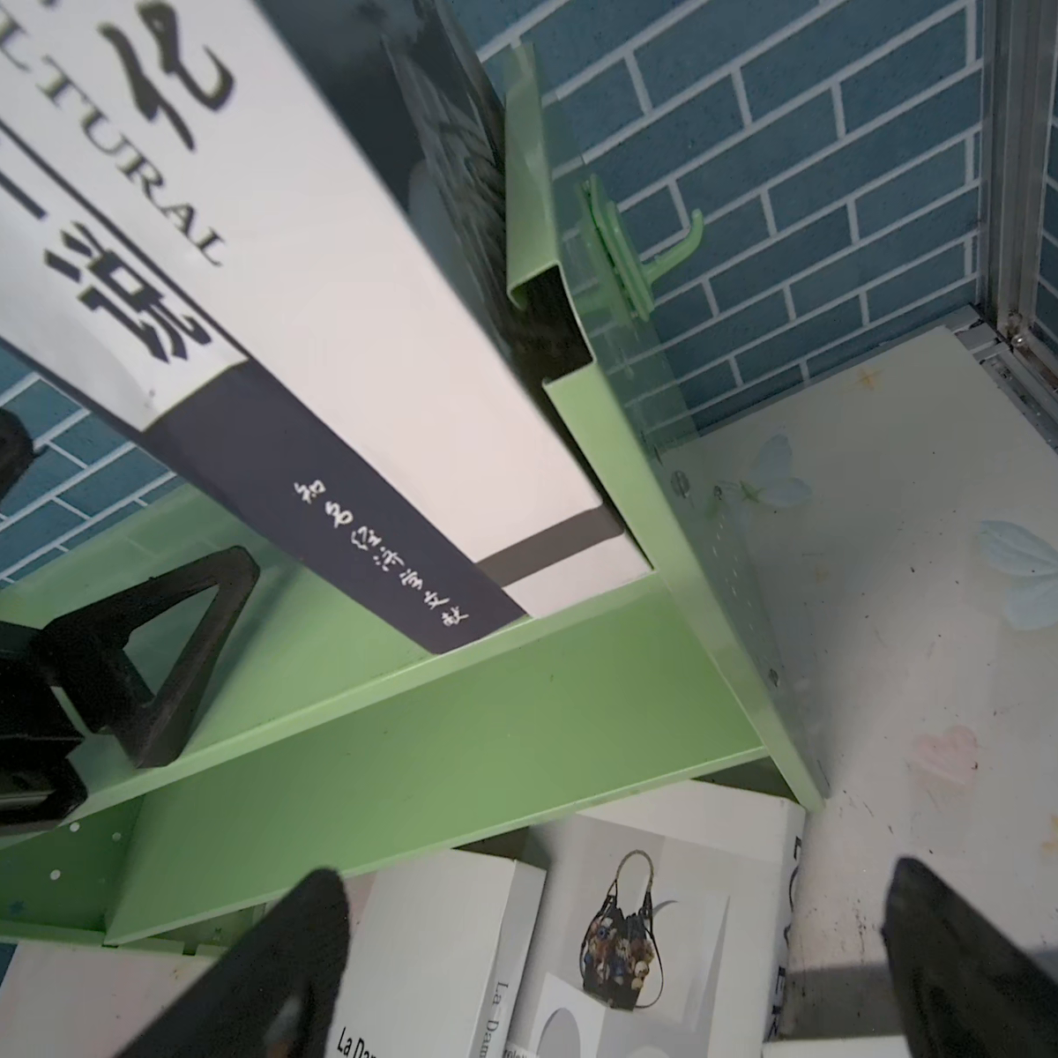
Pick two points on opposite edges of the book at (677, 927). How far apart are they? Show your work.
Real size ≈ 15.4 cm
Opposite edges: (538, 912), (788, 939)
Size in pixels = √((788 − 538)² + (939 − 912)²) = 251 px
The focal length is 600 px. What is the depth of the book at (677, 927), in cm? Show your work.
Depth = focal length × real size ÷ size in pixels = 600 × 15.4 ÷ 251 = 36.8 cm
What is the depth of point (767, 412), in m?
0.581
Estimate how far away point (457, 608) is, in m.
0.185
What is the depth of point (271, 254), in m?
0.103
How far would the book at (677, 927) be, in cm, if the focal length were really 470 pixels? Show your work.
Depth = focal length × real size ÷ size in pixels = 470 × 15.4 ÷ 251 = 28.8 cm
